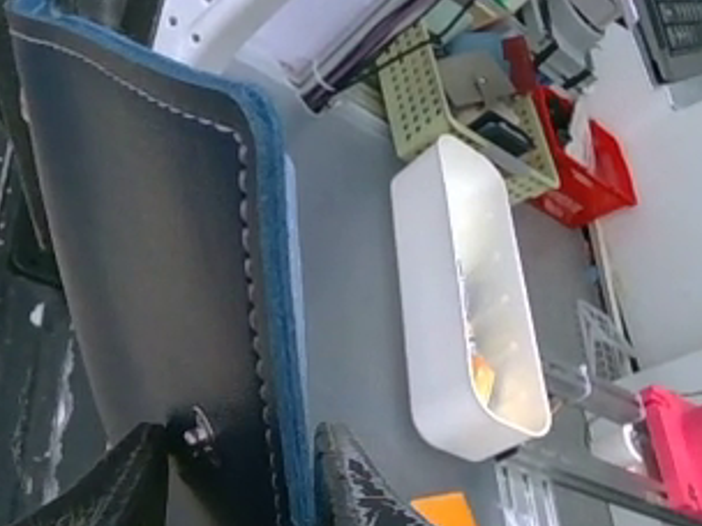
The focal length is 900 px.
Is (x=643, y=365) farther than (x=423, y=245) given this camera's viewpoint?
Yes

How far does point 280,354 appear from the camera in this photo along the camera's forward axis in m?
0.102

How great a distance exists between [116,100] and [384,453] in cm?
67.7

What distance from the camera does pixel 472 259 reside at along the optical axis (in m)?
0.950

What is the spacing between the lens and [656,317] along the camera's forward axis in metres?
3.094

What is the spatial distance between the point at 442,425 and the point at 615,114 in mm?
2988

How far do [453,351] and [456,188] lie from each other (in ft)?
0.754

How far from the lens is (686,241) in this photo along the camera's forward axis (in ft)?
10.180

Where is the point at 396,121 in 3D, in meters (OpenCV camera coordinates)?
(0.050, -0.162, 1.043)

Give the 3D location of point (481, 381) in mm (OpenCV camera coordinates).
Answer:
(123, 114, 863)

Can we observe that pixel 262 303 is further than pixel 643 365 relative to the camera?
No

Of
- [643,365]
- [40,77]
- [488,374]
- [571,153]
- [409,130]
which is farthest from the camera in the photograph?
[571,153]

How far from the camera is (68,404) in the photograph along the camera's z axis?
0.578 metres

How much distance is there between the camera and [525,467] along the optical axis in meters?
0.884

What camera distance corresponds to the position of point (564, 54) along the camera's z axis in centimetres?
150.0

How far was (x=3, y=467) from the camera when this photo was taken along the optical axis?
52.9 cm

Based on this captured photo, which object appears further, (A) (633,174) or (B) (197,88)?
(A) (633,174)

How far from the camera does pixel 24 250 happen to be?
0.623 m

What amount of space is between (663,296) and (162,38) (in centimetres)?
280.7

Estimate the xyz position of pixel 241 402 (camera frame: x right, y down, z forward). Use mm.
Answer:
(-14, 18, 114)

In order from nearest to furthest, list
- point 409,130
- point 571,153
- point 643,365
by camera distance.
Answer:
point 409,130 → point 643,365 → point 571,153

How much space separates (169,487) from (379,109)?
3.079 ft

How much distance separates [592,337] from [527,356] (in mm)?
2227
